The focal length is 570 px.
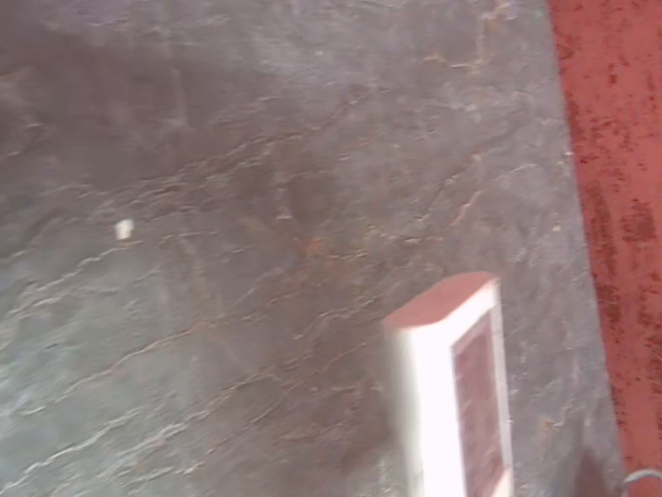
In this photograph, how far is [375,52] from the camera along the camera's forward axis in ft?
1.157

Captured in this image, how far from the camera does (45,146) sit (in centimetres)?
21.0

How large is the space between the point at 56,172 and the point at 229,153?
0.076 m

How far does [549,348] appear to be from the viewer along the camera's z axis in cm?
45.1

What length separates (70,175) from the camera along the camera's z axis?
214mm

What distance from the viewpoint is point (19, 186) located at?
0.202 metres

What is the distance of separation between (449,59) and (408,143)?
0.088 meters

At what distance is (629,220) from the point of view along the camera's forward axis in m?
0.567

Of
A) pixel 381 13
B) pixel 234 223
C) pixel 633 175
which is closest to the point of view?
pixel 234 223

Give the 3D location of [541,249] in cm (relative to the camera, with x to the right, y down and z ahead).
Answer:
(17.7, 0.2, 46.9)

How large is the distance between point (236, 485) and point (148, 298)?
0.270 ft

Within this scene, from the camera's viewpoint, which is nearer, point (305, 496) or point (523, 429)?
point (305, 496)

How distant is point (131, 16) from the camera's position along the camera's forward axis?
9.61 inches

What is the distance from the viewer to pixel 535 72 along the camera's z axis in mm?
505

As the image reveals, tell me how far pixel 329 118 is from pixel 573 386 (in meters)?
0.315

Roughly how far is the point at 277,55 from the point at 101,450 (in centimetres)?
19.1

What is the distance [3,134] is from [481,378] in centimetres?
17.3

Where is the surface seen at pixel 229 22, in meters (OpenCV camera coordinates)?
(-0.046, -0.097, 0.279)

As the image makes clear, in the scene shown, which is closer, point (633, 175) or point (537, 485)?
point (537, 485)

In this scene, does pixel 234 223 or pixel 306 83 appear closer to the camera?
pixel 234 223

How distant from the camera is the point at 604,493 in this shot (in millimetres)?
484

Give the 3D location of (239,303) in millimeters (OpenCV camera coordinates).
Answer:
(-40, 23, 254)

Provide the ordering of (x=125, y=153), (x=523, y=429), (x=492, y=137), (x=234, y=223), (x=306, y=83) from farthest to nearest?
(x=492, y=137)
(x=523, y=429)
(x=306, y=83)
(x=234, y=223)
(x=125, y=153)
